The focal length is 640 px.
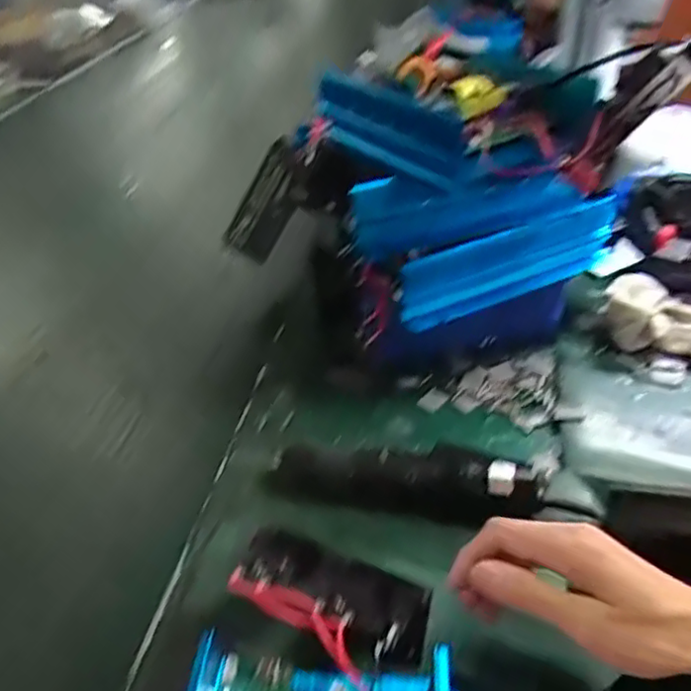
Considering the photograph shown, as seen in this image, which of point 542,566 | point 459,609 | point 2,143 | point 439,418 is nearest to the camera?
point 542,566

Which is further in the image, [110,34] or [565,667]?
[110,34]

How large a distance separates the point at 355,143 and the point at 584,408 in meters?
0.301

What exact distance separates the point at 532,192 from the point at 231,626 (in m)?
0.394

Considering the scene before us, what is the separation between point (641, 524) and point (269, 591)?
0.309 m

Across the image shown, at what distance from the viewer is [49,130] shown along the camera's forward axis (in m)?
1.976

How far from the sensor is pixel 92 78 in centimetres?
187.2

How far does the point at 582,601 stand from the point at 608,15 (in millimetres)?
552

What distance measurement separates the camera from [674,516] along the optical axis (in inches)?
19.61

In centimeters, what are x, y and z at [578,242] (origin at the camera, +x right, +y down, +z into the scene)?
(20.9, -9.3, 57.5)

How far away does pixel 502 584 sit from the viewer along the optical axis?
1.171 feet

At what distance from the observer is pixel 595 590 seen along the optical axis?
0.343 meters

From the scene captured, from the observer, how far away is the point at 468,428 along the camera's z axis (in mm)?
557

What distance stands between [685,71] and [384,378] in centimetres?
34.0

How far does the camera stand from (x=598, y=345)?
60.6 cm

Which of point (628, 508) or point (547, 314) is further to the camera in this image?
point (547, 314)

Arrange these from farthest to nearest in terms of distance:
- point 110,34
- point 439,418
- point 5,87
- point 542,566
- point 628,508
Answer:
1. point 110,34
2. point 5,87
3. point 439,418
4. point 628,508
5. point 542,566

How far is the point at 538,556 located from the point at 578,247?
31.7cm

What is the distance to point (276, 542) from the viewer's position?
42.3cm

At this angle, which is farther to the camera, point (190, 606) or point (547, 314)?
point (547, 314)

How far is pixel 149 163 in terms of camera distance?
2.118m

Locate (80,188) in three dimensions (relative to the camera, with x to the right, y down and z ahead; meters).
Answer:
(-0.891, -0.528, 2.157)

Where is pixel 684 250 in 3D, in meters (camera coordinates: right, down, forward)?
(0.339, -0.094, 0.640)
